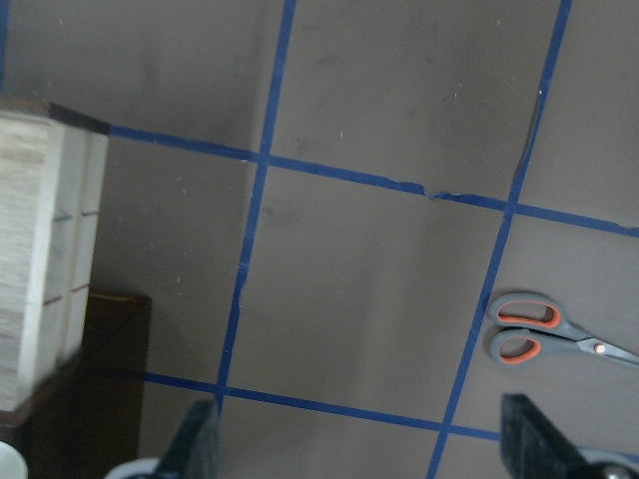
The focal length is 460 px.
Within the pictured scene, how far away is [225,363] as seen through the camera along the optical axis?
48.1 centimetres

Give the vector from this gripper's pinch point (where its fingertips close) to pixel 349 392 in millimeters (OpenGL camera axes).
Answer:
(18, -102, -331)

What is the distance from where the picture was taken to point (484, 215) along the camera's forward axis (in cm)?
45.3

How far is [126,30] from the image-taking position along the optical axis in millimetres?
408

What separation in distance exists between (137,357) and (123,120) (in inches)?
8.90

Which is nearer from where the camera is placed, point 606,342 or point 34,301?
point 34,301

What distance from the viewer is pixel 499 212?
453 millimetres

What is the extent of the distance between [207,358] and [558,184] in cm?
39.1

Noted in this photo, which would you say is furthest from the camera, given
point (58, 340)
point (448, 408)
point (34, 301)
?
point (448, 408)

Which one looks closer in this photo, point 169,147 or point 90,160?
point 90,160

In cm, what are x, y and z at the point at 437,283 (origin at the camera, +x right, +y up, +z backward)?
(11.7, -4.3, -46.7)

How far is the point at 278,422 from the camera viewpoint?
19.56 inches

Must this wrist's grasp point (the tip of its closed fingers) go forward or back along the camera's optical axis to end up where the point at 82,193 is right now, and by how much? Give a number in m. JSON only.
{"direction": "forward", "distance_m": 0.142}

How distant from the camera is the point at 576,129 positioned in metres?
0.437

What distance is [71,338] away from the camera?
1.058 feet

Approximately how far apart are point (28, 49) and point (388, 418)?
0.499 m

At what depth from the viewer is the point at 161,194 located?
441 mm

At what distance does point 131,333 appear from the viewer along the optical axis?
423 mm

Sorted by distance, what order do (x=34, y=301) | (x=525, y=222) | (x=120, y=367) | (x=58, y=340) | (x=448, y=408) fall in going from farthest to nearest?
1. (x=448, y=408)
2. (x=525, y=222)
3. (x=120, y=367)
4. (x=58, y=340)
5. (x=34, y=301)

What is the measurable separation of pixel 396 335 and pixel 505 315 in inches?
4.47

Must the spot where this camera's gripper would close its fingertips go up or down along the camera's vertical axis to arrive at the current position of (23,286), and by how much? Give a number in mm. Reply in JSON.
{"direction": "up", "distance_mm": 27}

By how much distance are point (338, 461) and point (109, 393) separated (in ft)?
0.843

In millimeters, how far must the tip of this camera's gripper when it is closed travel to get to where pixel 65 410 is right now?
244

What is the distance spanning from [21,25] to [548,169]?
498 millimetres

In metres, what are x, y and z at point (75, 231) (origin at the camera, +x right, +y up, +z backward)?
(-0.160, 0.007, -0.301)

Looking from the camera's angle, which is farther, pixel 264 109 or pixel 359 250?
pixel 359 250

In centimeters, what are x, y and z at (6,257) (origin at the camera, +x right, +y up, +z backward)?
(-21.2, -1.1, -31.1)
